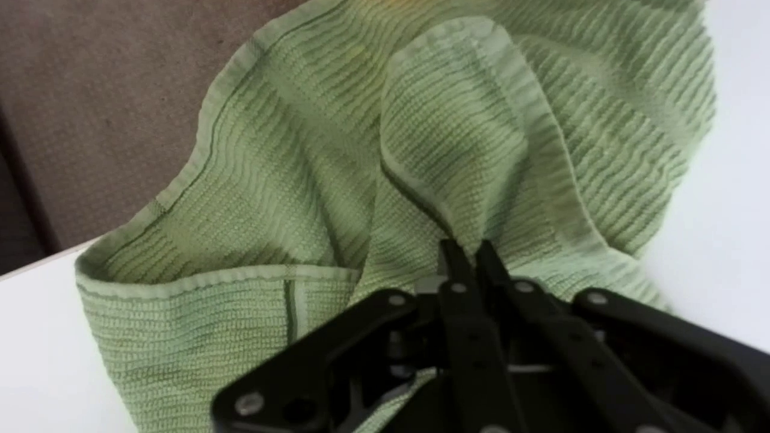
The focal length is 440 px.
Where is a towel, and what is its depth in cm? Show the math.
Pixel: (288, 180)
Endpoints: (75, 263), (716, 99)
Span in pixels = sqrt((716 - 75)^2 + (263 - 99)^2) = 662 px
True span: about 25.4 cm
Distance from the camera = focal length * true span / span in pixels = 440 * 25.4 / 662 = 16.9 cm
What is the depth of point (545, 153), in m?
0.161
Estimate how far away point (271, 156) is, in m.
0.178
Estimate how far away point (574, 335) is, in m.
0.098
